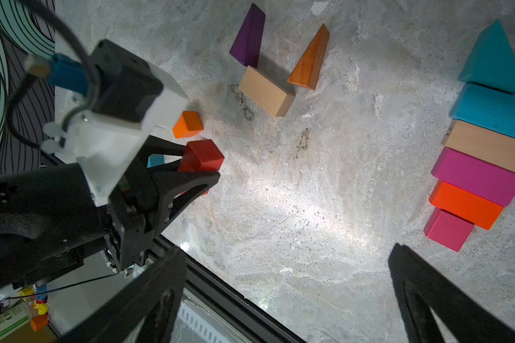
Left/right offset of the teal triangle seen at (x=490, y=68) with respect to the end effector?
Right 0.168 metres.
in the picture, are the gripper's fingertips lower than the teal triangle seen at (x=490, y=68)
Yes.
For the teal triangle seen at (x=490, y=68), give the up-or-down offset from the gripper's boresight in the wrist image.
Up 0.070 metres.
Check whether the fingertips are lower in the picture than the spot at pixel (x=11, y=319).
No.
